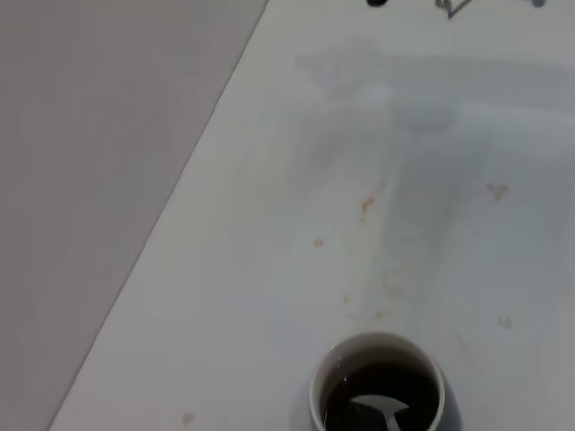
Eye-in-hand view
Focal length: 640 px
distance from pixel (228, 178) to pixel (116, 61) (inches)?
6.0 in
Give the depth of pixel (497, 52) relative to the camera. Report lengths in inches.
25.1 in
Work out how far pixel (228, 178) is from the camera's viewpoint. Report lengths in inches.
24.7 in
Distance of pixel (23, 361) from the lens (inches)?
18.5 in
